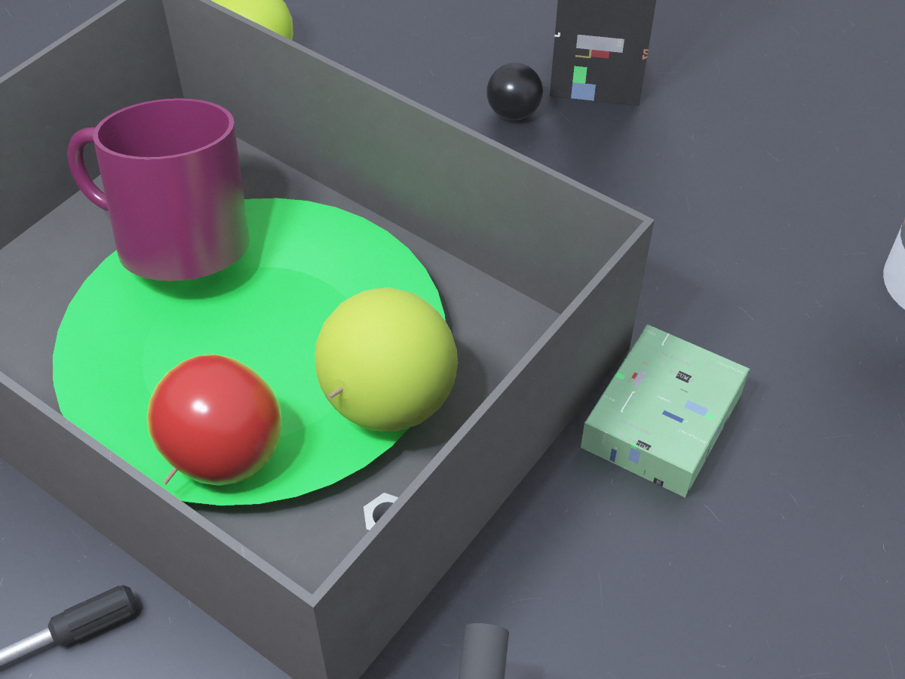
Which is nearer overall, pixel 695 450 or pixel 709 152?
pixel 695 450

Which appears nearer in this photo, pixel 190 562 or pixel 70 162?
pixel 190 562

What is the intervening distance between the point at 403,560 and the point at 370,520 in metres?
0.08

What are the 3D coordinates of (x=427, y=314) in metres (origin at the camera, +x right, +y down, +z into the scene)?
(-0.014, -0.014, 0.672)

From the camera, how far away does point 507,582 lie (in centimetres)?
67.0

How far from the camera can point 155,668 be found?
0.64 metres

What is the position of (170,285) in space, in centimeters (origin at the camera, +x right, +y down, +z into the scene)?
(-18.9, -3.6, 79.4)

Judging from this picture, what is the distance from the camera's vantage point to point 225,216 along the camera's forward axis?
74.6 cm

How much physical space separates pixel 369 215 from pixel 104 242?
18.6 centimetres

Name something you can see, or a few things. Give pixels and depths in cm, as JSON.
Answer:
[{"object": "mug", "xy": [170, 193], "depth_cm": 71.6}, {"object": "box", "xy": [664, 410], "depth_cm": 71.0}]

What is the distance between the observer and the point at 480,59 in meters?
0.96

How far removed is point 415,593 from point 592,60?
0.45 meters

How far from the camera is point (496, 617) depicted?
0.66m

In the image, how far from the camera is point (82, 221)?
84.1 cm

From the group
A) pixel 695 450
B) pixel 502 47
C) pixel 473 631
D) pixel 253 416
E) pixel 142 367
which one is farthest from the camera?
pixel 502 47

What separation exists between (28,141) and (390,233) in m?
0.25

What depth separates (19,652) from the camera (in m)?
0.63

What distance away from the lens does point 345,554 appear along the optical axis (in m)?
0.68
